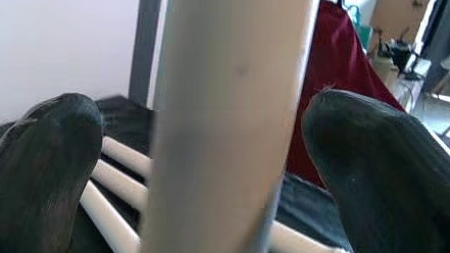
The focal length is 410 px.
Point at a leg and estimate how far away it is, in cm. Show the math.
Pixel: (238, 94)
Opposite edges: (162, 83), (297, 103)
Apparent size = √((297 − 162)² + (103 − 83)²) = 136 px
Real size ≈ 3.1 cm
Depth = focal length × real size / apparent size = 410 × 3.1 / 136 = 9.3 cm
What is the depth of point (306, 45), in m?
0.09
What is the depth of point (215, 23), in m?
0.08
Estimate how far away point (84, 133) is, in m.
0.09
